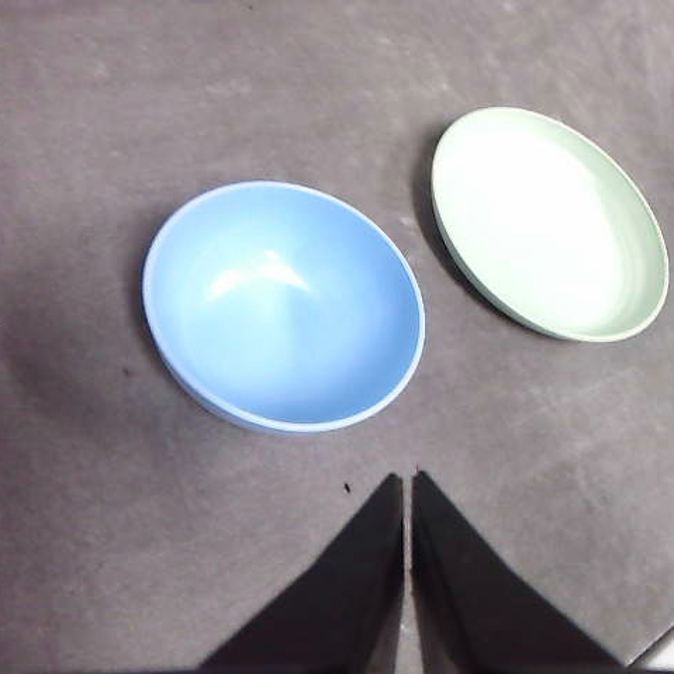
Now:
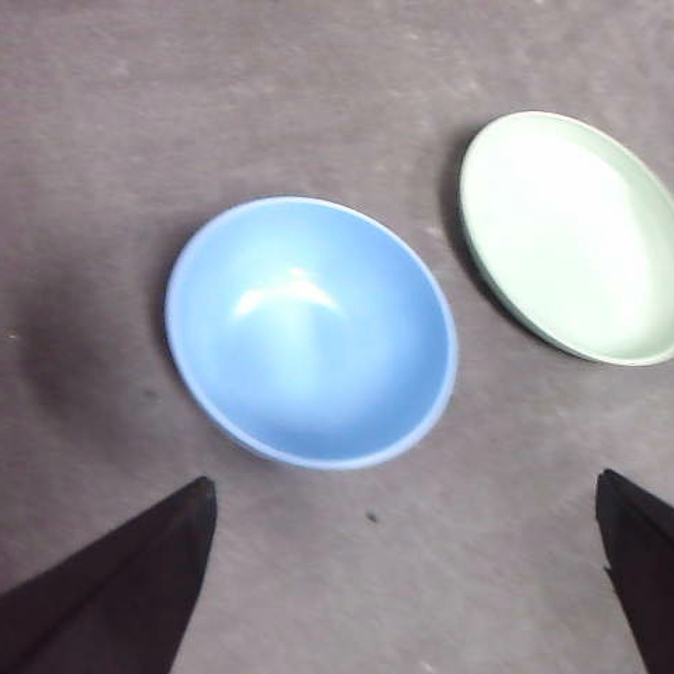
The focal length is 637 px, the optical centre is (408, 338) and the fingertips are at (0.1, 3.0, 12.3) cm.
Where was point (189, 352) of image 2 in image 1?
[166, 326]
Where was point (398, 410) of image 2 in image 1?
[370, 380]
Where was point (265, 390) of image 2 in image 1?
[242, 365]
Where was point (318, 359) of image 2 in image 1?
[294, 338]
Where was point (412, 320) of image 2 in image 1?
[384, 299]
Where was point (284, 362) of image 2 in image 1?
[261, 340]
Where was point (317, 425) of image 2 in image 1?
[293, 395]
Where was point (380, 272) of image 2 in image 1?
[353, 253]
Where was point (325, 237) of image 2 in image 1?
[299, 220]
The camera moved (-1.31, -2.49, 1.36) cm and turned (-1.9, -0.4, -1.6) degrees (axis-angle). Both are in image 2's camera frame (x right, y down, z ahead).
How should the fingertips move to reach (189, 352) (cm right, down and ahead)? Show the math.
Same point in image 1: (166, 326)
Lens distortion: small
Without the rotation = (166, 326) rotated by (1.9, 0.4, 1.6) degrees = (171, 298)
Parallax in y = 298 − 352 = -54 px
Pixels from centre = 298 − 338 = -40 px
Depth = (focal length × move down − pixels from centre × move ahead) / parallax = (637 × (-2.49) − (-40) × 1.36) / (-54) = (-1586.13 − (-54.4)) / (-54) = -1531.73 / (-54) = 28.4 cm
Right of the camera = (x − centre x) × depth / focal length = (189 − 408) × 28.4 / 637 = -9.8 cm
Down from the camera = (y − centre y) × depth / focal length = (352 − 338) × 28.4 / 637 = 0.6 cm
Offset = (right, down, depth) − fingertips = (-9.8, 0.6, 28.4) − (0.1, 3.0, 12.3) = (-9.9, -2.4, 16.1) cm
Would closing now pinch that exact spot? no
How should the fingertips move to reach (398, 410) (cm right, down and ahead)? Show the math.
Same point in image 1: (370, 380)
Lens distortion: small
Without the rotation = (370, 380) rotated by (1.9, 0.4, 1.6) degrees = (374, 358)
Parallax in y = 358 − 410 = -52 px
Pixels from centre = 358 − 338 = 20 px
Depth = (focal length × move down − pixels from centre × move ahead) / parallax = (637 × (-2.49) − 20 × 1.36) / (-52) = (-1586.13 − 27.2) / (-52) = -1613.33 / (-52) = 31.0 cm
Right of the camera = (x − centre x) × depth / focal length = (398 − 408) × 31.0 / 637 = -0.5 cm
Down from the camera = (y − centre y) × depth / focal length = (410 − 338) × 31.0 / 637 = 3.5 cm
Offset = (right, down, depth) − fingertips = (-0.5, 3.5, 31.0) − (0.1, 3.0, 12.3) = (-0.6, 0.5, 18.7) cm
Would closing now pinch that exact spot? no
